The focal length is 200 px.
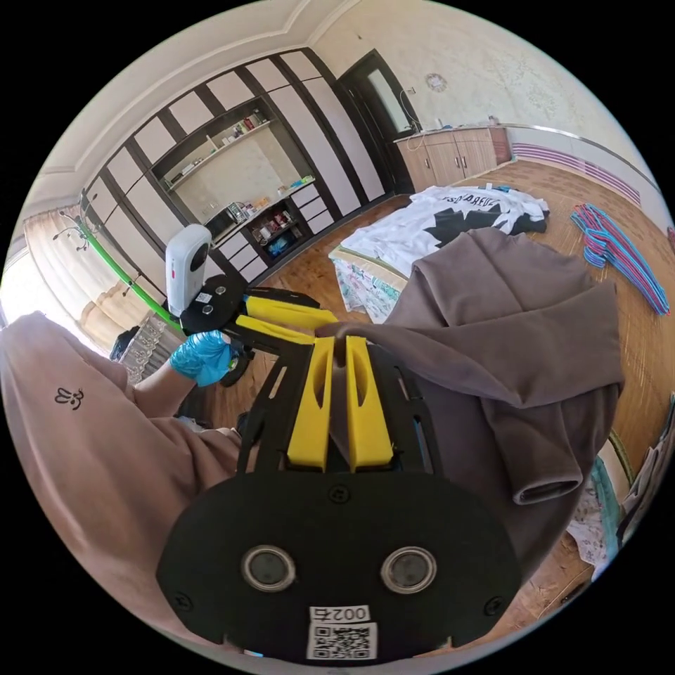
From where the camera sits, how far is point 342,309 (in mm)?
1499

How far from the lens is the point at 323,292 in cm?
178.5

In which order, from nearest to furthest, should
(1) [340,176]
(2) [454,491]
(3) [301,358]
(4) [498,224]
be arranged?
(2) [454,491] < (3) [301,358] < (4) [498,224] < (1) [340,176]

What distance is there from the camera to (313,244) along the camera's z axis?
9.230 feet

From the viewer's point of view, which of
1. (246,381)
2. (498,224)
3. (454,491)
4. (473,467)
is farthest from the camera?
(246,381)

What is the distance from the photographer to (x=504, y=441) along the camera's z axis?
0.176m

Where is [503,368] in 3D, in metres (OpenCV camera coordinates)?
(0.239, 0.038, 0.227)

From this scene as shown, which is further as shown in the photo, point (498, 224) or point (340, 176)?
point (340, 176)

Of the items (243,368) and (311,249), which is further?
(311,249)

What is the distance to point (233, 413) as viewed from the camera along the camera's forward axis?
1.394 metres

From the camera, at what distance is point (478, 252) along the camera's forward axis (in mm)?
373

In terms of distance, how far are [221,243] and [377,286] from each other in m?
2.800

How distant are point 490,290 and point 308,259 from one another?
2.522m

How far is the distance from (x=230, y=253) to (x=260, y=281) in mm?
636

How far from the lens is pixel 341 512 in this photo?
40 millimetres

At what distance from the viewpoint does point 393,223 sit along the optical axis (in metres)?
0.709

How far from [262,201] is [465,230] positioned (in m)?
3.273

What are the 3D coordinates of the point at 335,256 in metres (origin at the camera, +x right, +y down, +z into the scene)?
(-0.022, -0.363, 0.792)

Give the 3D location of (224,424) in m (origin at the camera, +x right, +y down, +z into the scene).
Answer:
(-0.948, 0.669, 1.367)

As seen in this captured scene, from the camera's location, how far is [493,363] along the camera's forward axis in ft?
0.784

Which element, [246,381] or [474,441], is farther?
[246,381]

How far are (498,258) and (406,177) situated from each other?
10.446ft
